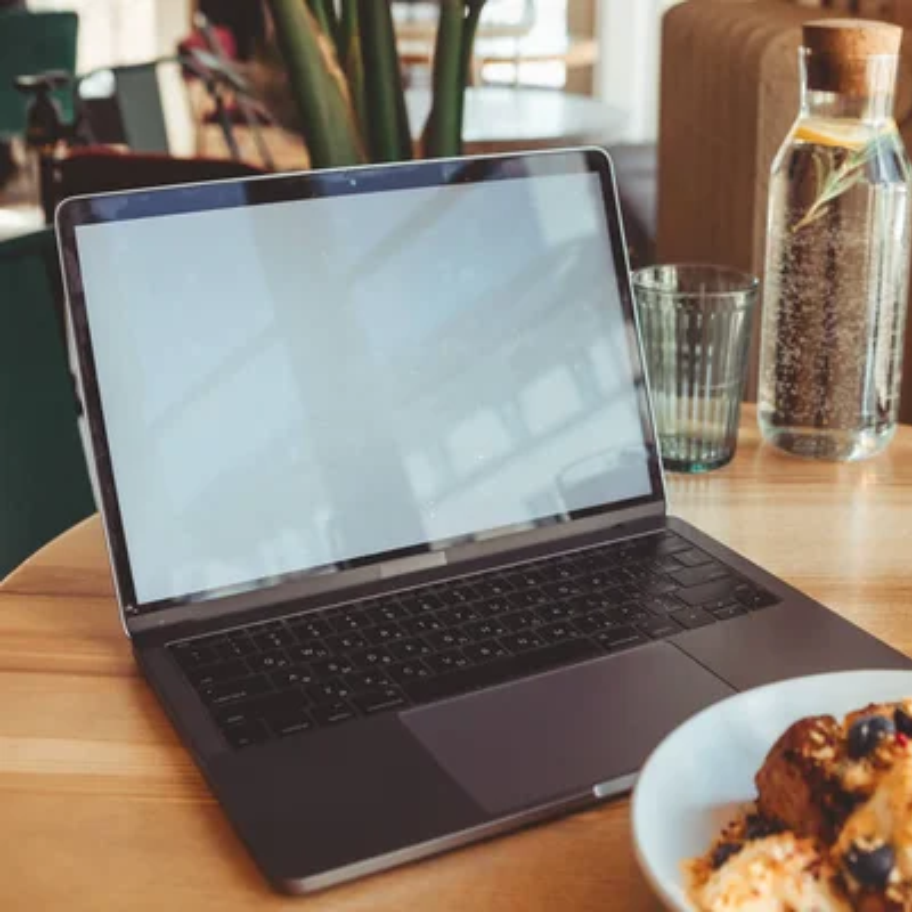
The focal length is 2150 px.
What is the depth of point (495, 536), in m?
1.10
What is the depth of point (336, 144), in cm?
127.9
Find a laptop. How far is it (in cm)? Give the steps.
Pixel: (400, 505)
Edge pixels: (188, 190), (605, 799)
Size in the image = √((605 - 188)² + (799 - 190)²) = 738 px
Physical size ≈ 35.6 cm
Depth = focal length × physical size / size in the image = 2150 × 35.6 / 738 = 103.7 cm
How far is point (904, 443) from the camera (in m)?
1.31
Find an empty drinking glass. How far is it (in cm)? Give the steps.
Pixel: (696, 359)
Edge pixels: (691, 265), (698, 470)
Size in the image = √((698 - 691)² + (470 - 265)²) = 205 px
Physical size ≈ 12.0 cm
Depth = focal length × physical size / size in the image = 2150 × 12.0 / 205 = 125.9 cm
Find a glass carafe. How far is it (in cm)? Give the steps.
Pixel: (837, 254)
Edge pixels: (824, 454), (851, 21)
Size in the image = √((851 - 824)² + (454 - 21)²) = 434 px
Physical size ≈ 25.0 cm
Depth = focal length × physical size / size in the image = 2150 × 25.0 / 434 = 123.8 cm
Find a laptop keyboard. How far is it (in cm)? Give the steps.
Pixel: (457, 634)
Edge pixels: (197, 689), (762, 589)
Size in the image = √((762 - 197)² + (689 - 589)²) = 574 px
Physical size ≈ 27.0 cm
Depth = focal length × physical size / size in the image = 2150 × 27.0 / 574 = 101.1 cm
